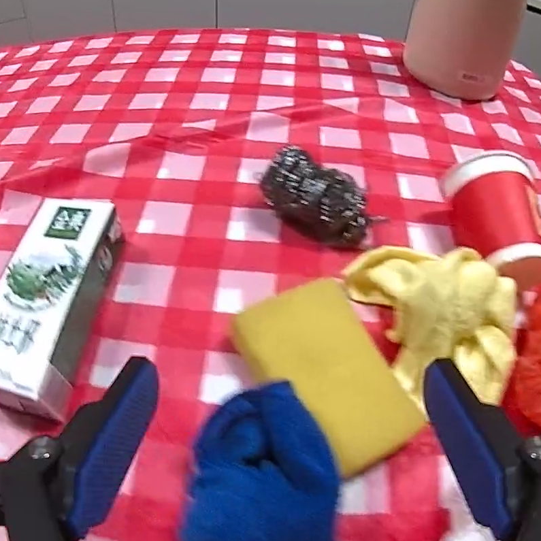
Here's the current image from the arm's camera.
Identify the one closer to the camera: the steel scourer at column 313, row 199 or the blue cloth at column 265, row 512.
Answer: The blue cloth.
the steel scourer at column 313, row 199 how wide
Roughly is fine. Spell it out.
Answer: Five centimetres.
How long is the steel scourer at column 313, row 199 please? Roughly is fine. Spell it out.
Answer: Seven centimetres.
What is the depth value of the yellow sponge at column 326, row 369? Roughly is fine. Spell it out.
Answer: Nineteen centimetres.
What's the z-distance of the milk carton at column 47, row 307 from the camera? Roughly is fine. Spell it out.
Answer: Nineteen centimetres.
